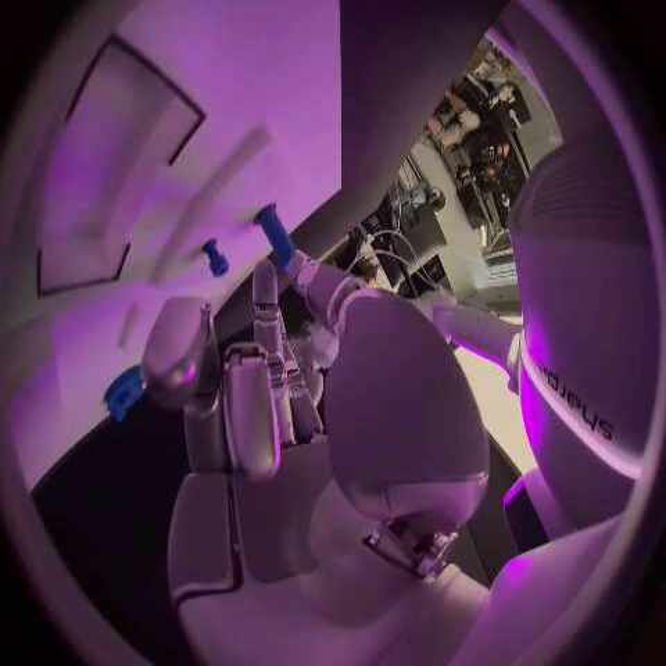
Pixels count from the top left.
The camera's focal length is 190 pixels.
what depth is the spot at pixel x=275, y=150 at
About 0.09 m.
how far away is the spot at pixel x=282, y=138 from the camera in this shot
About 0.09 m.
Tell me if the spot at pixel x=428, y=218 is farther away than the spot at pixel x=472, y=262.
Nope.
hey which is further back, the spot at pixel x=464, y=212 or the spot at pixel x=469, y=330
The spot at pixel x=464, y=212.
